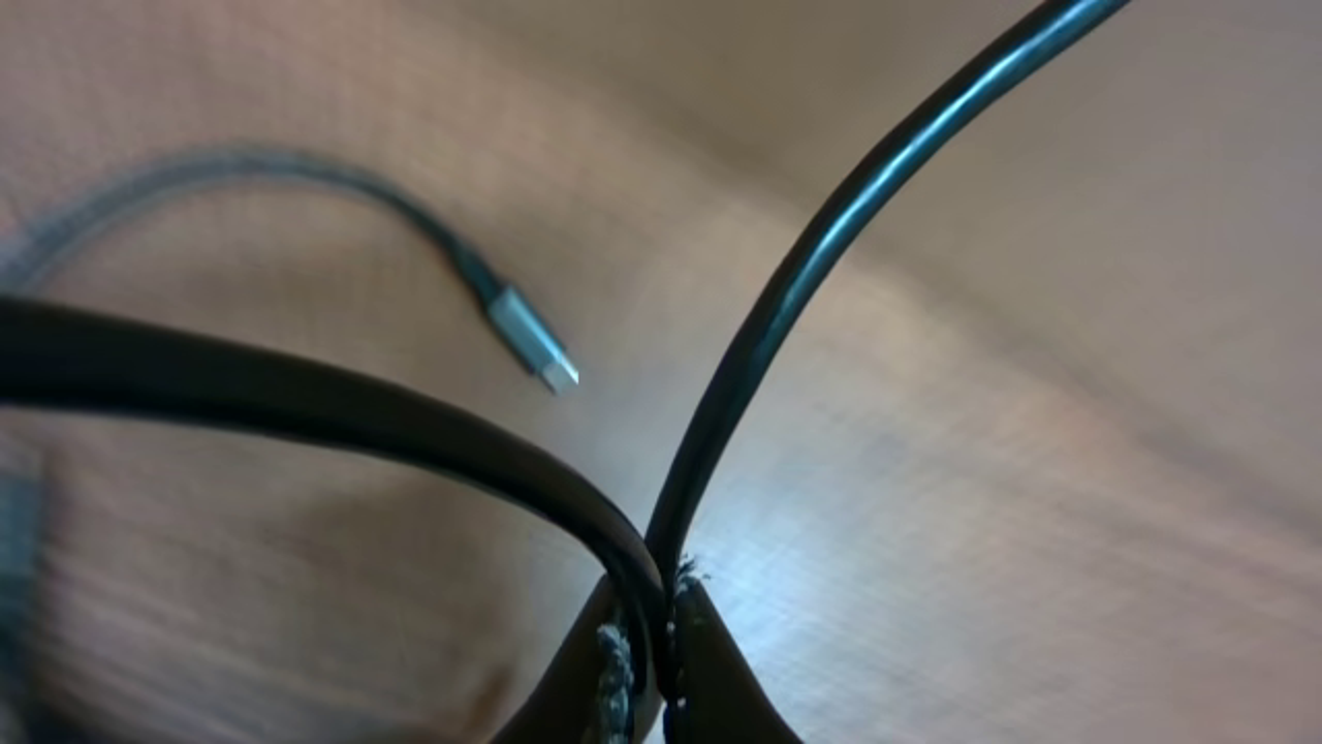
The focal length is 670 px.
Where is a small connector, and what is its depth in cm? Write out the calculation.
Position in the image: (540, 350)
Opposite edges: (496, 297), (569, 386)
Size in pixels = √((569 - 496)² + (386 - 297)²) = 115 px
True size ≈ 3.1 cm
Distance from the camera = focal length × true size / size in pixels = 670 × 3.1 / 115 = 18.1 cm
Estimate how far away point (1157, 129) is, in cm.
24.9
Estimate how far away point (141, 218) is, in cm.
16.6
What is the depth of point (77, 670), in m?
0.145
